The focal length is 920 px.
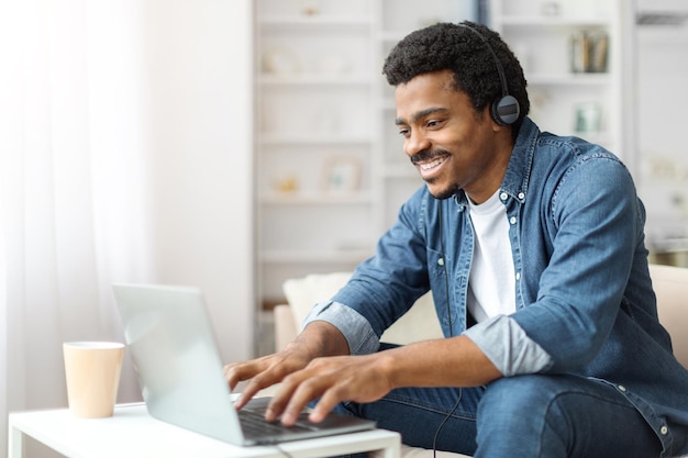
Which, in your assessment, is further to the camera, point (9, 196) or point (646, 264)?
point (9, 196)

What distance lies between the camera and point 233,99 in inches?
119

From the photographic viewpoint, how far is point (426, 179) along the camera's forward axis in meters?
1.56

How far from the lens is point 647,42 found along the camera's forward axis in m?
4.30

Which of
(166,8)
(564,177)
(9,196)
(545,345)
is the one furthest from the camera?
(166,8)

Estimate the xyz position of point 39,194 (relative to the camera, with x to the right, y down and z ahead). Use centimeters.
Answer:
(-75, -8, 226)

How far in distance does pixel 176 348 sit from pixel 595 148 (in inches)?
29.2

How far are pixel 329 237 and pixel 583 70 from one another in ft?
4.71

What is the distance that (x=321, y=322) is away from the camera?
4.99ft

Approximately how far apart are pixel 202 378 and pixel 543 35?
357 centimetres

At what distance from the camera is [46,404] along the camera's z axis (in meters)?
2.29

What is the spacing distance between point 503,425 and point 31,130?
1543 mm

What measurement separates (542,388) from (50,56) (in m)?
1.68

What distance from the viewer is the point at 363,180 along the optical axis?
13.3 ft

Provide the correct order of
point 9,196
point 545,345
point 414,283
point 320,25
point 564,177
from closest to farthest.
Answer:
point 545,345
point 564,177
point 414,283
point 9,196
point 320,25

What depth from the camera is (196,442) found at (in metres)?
1.10

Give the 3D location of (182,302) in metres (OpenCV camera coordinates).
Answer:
(-0.19, 0.09, 1.07)

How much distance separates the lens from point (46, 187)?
2.28 m

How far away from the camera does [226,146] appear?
3.02 m

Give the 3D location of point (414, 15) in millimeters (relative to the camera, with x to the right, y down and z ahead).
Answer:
(305, -917, 3963)

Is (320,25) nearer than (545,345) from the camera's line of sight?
No

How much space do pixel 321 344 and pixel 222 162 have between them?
1663mm
